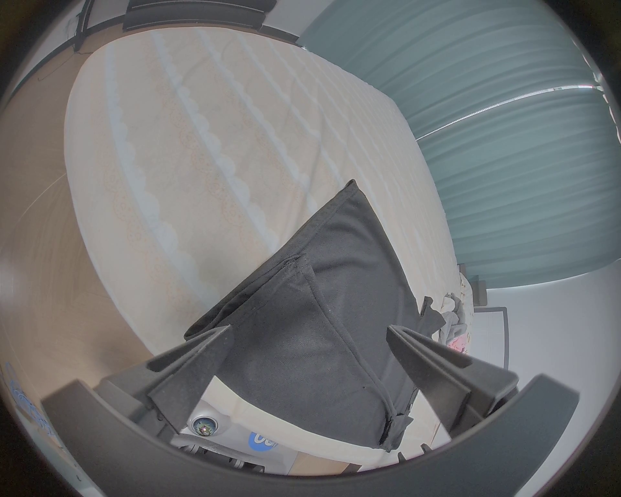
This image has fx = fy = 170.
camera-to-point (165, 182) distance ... 11 centimetres.
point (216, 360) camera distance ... 7 centimetres.
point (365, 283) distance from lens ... 24 centimetres.
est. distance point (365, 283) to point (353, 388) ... 15 centimetres.
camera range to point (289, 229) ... 18 centimetres.
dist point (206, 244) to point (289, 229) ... 8 centimetres.
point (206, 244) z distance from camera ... 12 centimetres.
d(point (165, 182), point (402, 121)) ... 116 centimetres.
